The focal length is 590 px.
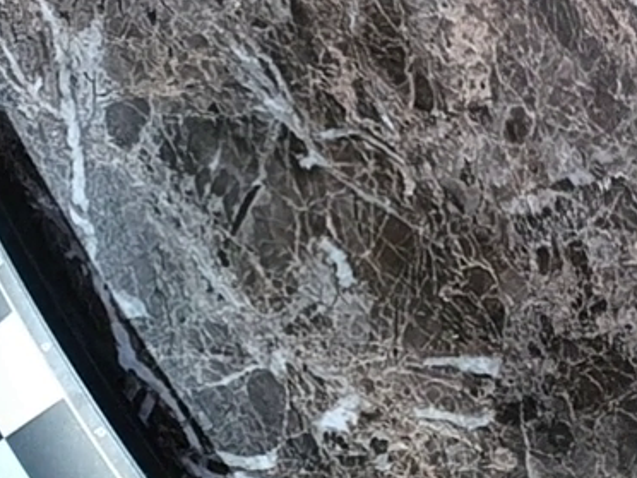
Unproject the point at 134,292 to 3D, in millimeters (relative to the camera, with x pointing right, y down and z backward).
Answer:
(-58, 17, -180)

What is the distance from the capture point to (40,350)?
0.166 m

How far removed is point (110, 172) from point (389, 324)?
0.327 feet

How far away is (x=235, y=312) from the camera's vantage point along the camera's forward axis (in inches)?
6.92

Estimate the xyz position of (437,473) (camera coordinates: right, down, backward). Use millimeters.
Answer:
(38, 72, -169)

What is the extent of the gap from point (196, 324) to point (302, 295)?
0.113 ft

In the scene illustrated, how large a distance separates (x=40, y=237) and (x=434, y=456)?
0.477ft

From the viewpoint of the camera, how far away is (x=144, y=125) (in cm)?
17.8

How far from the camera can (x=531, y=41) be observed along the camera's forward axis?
0.163 metres

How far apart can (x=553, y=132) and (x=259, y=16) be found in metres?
0.096

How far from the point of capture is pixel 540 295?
0.165 m

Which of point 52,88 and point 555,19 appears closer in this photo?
point 555,19

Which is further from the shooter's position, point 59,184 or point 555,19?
point 59,184

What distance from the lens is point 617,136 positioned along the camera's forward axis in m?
0.161

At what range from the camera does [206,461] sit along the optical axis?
17.8 cm

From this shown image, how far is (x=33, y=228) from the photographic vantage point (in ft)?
0.588

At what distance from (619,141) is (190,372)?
0.492 feet

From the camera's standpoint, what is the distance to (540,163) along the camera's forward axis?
0.164m

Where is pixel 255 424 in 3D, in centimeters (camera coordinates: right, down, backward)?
(-1.9, 5.7, -17.6)

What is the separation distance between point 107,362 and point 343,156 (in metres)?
0.100
